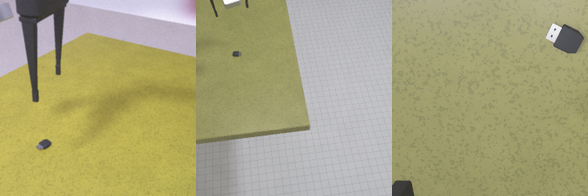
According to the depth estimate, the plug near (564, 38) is 24 cm from the camera.
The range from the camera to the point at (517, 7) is 24 cm.
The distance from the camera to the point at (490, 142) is 30 cm.
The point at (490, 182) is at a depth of 32 cm.
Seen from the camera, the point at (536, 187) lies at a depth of 31 cm.
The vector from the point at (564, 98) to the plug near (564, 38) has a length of 6 cm.
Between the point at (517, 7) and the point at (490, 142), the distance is 13 cm.
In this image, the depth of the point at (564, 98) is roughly 27 cm.
